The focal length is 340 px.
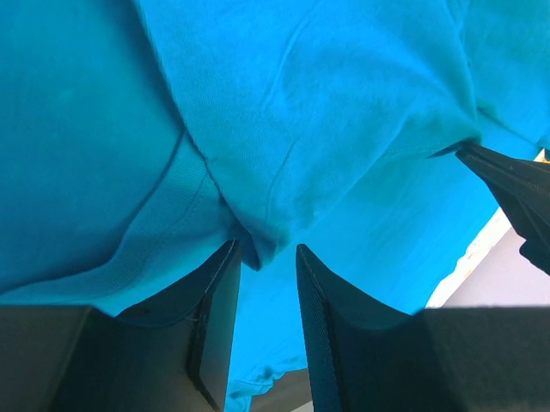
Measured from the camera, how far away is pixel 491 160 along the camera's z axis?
18.4 centimetres

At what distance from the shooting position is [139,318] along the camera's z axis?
6.9cm

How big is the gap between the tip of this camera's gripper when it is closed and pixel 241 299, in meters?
0.072

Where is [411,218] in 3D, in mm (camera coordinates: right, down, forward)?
(129, 8, 304)

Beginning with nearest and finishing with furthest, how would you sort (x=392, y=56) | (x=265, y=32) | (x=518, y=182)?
1. (x=265, y=32)
2. (x=392, y=56)
3. (x=518, y=182)

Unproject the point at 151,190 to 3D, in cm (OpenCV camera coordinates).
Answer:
(-4.3, -0.7, 12.5)

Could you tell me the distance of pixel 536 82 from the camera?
0.927 ft

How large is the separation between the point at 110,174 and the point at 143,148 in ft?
0.046

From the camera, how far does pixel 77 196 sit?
109mm

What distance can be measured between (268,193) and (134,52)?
0.247 feet

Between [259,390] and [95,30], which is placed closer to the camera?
[95,30]

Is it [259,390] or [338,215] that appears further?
[259,390]

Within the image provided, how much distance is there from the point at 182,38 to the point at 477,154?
170 mm

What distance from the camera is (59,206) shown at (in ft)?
0.354

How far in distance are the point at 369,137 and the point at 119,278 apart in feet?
0.407

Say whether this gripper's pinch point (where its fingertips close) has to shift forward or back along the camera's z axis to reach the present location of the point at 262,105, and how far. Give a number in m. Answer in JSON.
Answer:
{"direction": "back", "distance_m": 0.023}

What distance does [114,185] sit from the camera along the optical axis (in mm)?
115

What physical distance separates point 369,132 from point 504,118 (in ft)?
0.694

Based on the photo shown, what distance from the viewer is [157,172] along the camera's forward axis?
0.122 m

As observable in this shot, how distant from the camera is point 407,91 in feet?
0.498

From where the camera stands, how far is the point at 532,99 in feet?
0.983

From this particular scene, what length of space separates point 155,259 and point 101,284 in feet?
0.075

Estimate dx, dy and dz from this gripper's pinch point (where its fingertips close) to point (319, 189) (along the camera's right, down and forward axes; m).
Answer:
(0.025, -0.027, 0.011)

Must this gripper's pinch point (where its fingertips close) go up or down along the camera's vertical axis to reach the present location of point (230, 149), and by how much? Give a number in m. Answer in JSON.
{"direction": "up", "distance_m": 0.041}

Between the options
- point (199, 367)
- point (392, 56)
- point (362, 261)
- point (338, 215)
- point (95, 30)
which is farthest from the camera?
point (362, 261)

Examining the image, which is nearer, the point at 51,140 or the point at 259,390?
the point at 51,140

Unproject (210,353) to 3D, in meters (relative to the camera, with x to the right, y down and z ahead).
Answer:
(-0.013, 0.034, 0.078)
